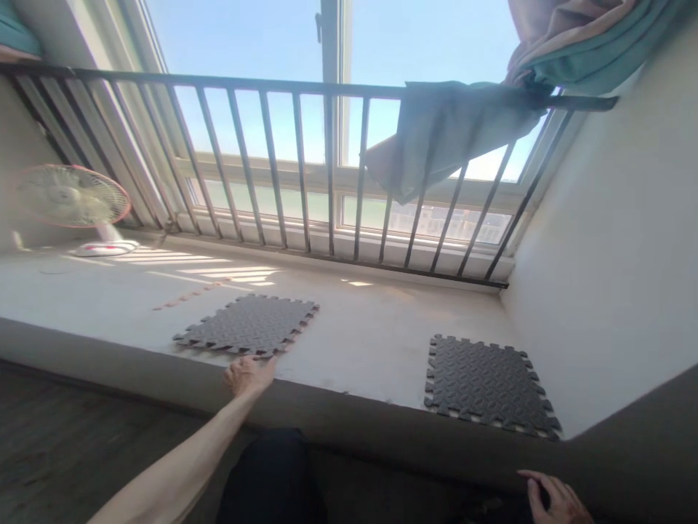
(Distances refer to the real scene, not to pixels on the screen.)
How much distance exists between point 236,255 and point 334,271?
0.584m

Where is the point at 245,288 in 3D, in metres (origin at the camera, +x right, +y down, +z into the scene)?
(-0.416, 0.148, 1.042)

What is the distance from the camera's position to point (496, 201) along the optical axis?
859 mm

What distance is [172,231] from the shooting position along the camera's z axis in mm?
1437

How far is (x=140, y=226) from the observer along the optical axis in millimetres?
1529

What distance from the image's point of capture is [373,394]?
0.537 m

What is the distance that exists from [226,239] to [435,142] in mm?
1143

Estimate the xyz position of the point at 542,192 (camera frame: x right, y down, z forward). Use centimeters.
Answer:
(72.3, -34.8, 72.8)

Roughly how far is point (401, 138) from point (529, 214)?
621 mm

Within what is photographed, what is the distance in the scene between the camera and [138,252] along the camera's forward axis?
1.457 m

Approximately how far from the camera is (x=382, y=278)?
3.581ft

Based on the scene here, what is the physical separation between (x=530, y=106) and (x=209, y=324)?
1305 mm

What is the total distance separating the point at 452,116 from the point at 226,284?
3.887ft

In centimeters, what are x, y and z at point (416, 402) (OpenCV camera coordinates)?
(16.1, 44.3, 50.5)

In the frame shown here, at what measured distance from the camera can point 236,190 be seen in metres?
2.403

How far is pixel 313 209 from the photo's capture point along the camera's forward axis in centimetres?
298.8

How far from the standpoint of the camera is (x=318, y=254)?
3.839 ft
